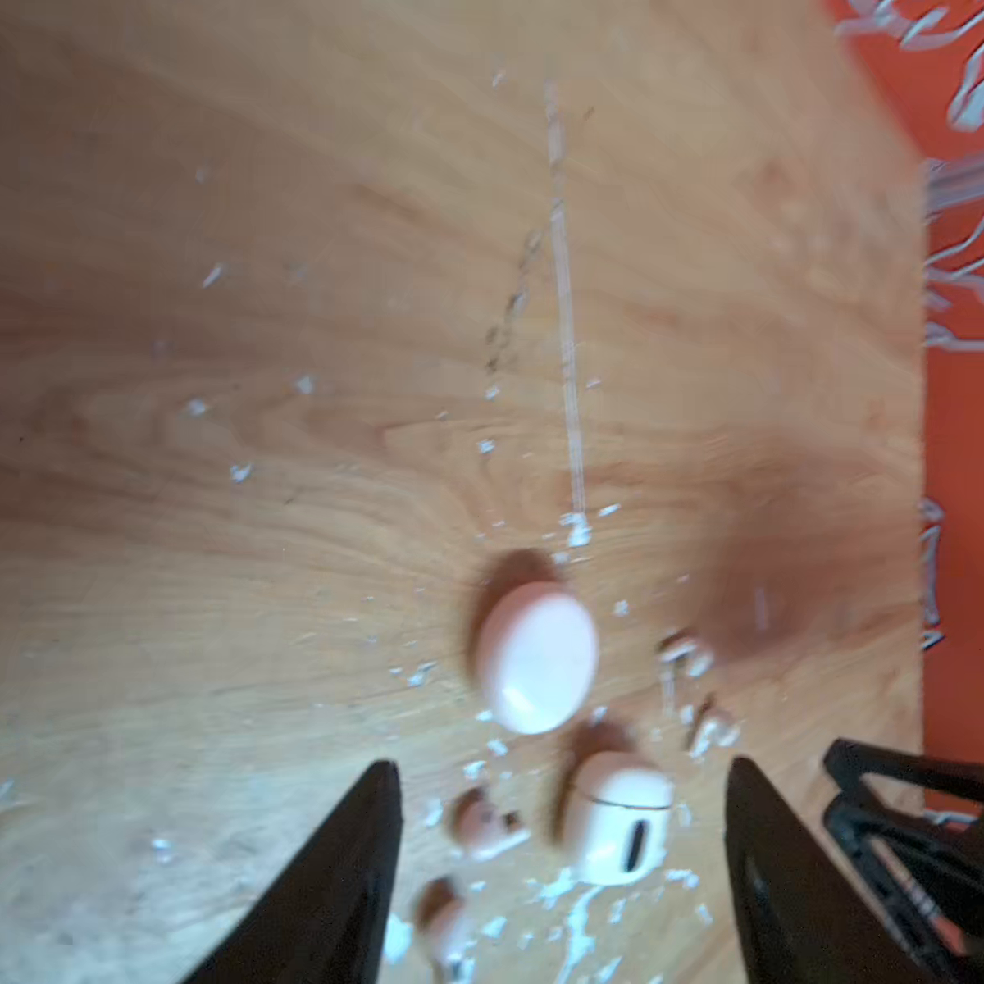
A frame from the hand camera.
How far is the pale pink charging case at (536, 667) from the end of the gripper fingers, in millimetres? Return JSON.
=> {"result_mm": 99}
